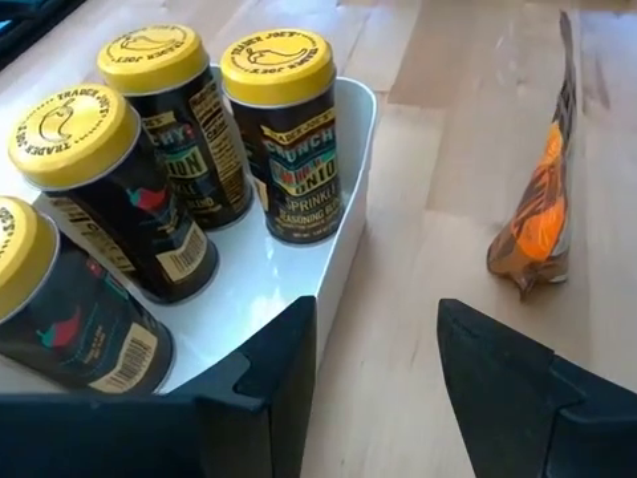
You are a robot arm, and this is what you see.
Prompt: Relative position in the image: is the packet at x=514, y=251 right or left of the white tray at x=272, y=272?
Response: Right

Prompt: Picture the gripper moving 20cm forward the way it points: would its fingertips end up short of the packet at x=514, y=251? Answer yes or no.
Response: No

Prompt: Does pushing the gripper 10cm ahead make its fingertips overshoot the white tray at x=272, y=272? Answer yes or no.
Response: No

